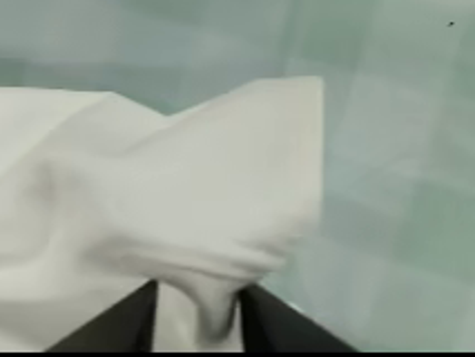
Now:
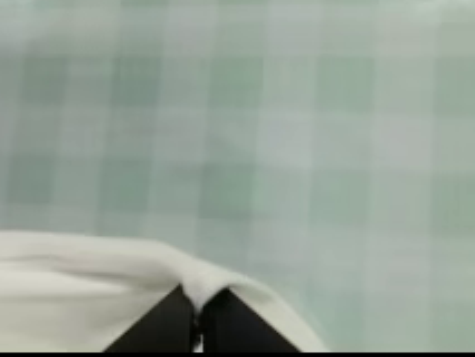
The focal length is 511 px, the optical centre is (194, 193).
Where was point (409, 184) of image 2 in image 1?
out of view
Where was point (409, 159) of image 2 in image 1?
out of view
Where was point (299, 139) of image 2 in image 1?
out of view
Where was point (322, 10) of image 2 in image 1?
out of view
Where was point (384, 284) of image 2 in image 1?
out of view
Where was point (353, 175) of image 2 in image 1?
out of view
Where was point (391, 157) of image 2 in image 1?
out of view
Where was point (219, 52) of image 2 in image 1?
out of view
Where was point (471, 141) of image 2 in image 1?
out of view
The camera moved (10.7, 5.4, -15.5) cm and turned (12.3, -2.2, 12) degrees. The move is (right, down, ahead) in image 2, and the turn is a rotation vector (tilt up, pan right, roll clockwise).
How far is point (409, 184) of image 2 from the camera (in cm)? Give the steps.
In image 1: out of view, so can't triangulate
Depth ~ 35.0 cm
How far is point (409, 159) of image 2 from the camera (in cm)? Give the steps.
In image 1: out of view, so can't triangulate
Depth ~ 35.5 cm
